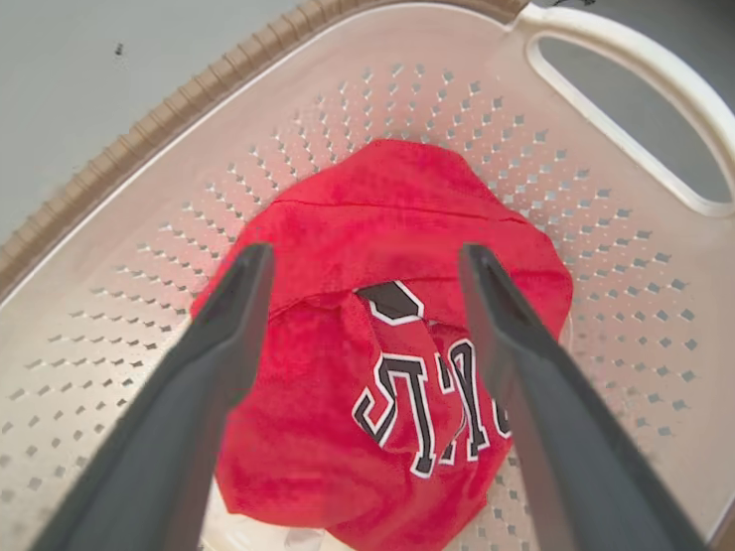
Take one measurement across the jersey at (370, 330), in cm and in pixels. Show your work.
Actual span ~ 20.5 cm
Edge pixels: (284, 526), (451, 150)
Apparent span = sqrt((451 - 284)**2 + (526 - 150)**2) = 411 px
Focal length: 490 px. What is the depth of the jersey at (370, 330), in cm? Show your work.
Depth = focal length * actual span / apparent span = 490 * 20.5 / 411 = 24.4 cm
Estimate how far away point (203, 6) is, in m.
0.343
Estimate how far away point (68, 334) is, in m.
0.208
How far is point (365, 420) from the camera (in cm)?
22.4
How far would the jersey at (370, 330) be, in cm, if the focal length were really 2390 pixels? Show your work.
Depth = focal length * actual span / apparent span = 2390 * 20.5 / 411 = 119.2 cm
